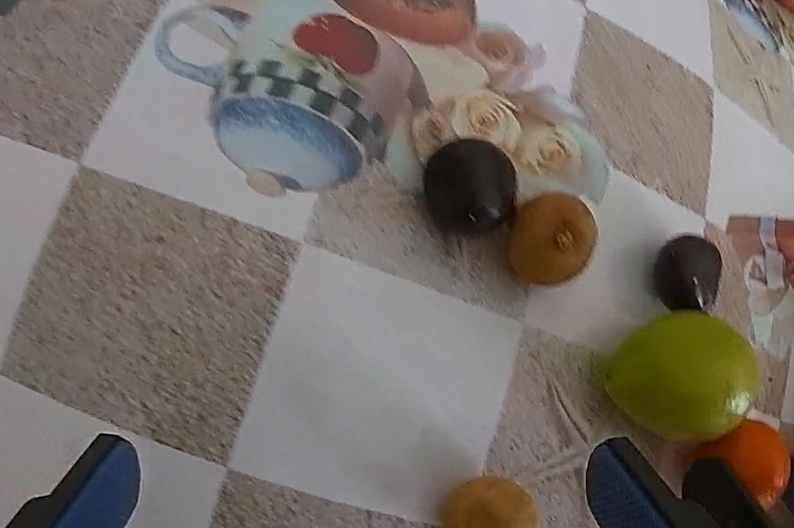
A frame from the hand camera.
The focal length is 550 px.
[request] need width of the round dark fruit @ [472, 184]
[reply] 25 millimetres.
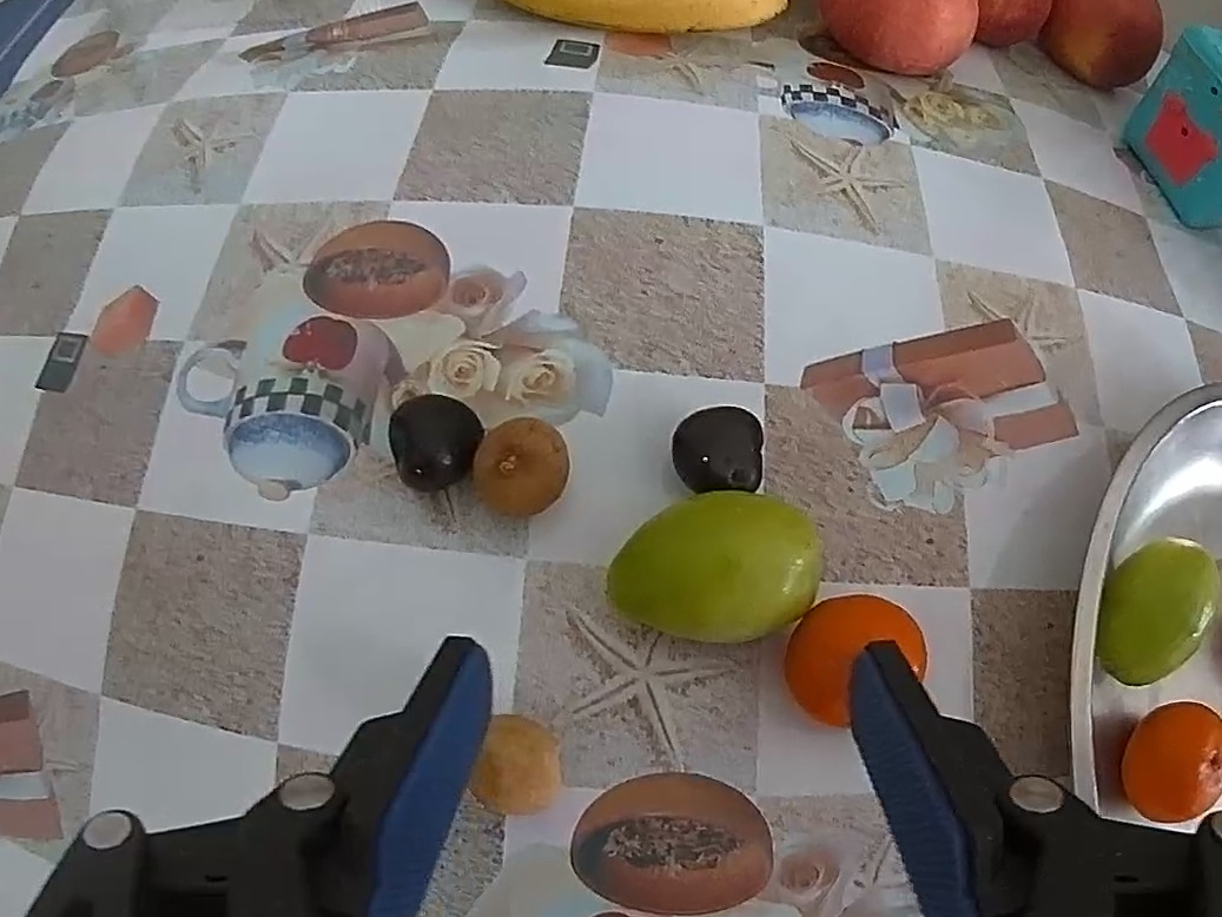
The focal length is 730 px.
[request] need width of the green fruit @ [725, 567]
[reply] 49 millimetres.
